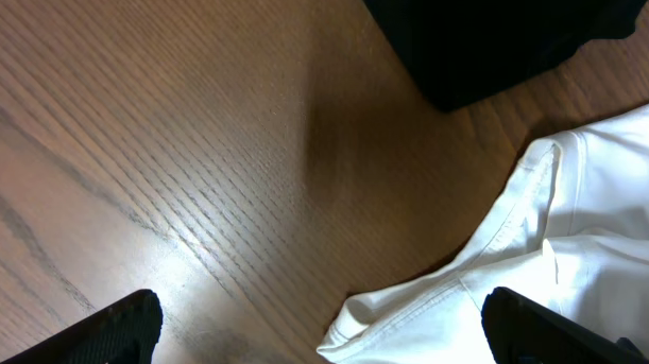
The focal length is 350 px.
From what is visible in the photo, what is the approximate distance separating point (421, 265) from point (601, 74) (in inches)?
6.55

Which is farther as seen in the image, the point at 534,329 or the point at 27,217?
the point at 27,217

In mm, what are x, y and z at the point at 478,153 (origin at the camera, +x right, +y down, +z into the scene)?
(97, -18, 218)

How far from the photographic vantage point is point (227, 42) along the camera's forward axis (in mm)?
198

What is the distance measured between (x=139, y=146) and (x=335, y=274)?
142mm

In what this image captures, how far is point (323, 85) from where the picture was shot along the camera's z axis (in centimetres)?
20.5

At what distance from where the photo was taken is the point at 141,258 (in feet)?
0.695

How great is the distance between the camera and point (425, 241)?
223mm

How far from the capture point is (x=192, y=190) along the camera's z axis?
0.684 ft

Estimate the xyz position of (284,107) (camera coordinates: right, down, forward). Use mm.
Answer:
(-24, -44, 206)

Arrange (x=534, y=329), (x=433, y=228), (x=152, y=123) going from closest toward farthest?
(x=534, y=329), (x=152, y=123), (x=433, y=228)

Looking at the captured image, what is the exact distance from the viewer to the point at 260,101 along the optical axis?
20.4 cm

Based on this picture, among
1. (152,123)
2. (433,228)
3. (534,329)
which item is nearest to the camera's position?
(534,329)

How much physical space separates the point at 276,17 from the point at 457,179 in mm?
147

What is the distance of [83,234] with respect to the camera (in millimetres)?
207

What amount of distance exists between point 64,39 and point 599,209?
0.338m

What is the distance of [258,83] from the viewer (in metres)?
0.203

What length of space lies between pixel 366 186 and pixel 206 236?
4.10 inches

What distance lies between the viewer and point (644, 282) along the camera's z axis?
0.228m

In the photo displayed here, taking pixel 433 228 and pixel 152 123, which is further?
pixel 433 228

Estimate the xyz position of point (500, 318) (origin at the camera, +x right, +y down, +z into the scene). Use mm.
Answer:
(45, 35, 87)

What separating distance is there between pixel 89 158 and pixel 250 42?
117mm

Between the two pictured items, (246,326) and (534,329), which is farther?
(246,326)
